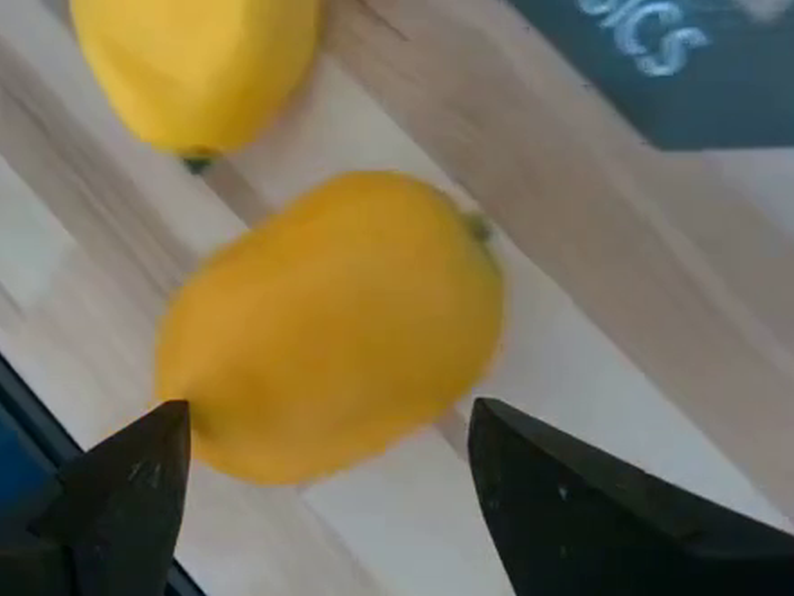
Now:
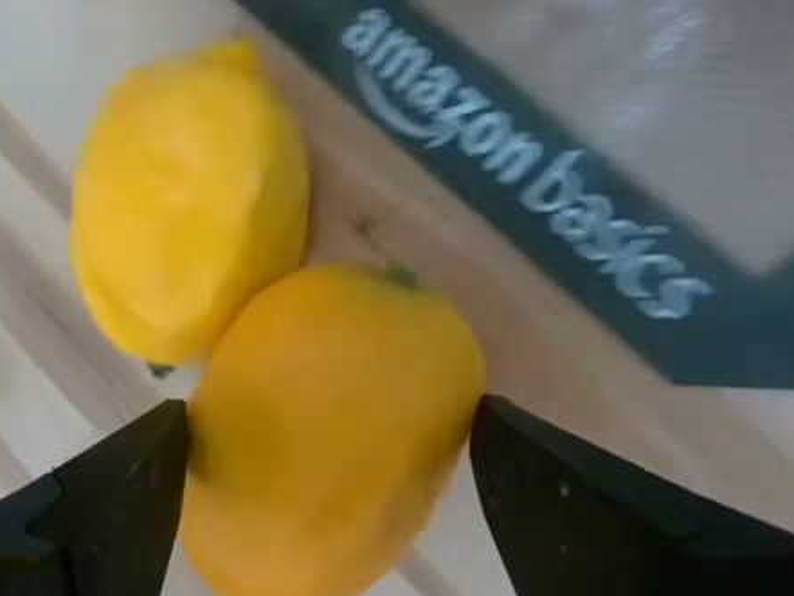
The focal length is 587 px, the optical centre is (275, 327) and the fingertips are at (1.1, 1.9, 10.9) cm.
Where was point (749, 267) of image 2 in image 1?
[753, 12]
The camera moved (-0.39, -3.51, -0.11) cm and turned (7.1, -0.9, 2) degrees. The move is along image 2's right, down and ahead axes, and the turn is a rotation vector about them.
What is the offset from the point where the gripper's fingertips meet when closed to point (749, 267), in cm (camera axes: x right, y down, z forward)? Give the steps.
Same point in image 1: (753, 12)
Lens distortion: small
Without the rotation = (753, 12) rotated by (-7.1, 0.9, -2) degrees = (731, 82)
Shift in y = 82 − 267 = -185 px
Pixels from centre = 82 − 327 = -245 px
Depth = (focal length × move down − pixels from centre × move ahead) ÷ shift = (587 × (-3.51) − (-245) × (-0.11)) ÷ (-185) = (-2060.37 − 26.95) ÷ (-185) = -2087.32 ÷ (-185) = 11.3 cm
Right of the camera ≈ 9.3 cm
Down from the camera ≈ -1.2 cm
From the fingertips = (right, down, depth) − fingertips = (9.3, -1.2, 11.3) − (1.1, 1.9, 10.9) = (8.2, -3.1, 0.4) cm
Is that point where the fingertips would close? no
